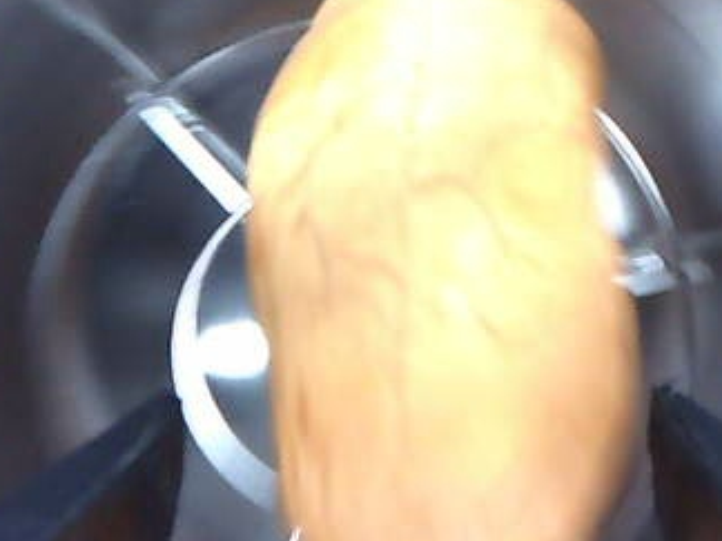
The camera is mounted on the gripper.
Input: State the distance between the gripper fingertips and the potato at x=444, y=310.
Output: approx. 2.8 centimetres
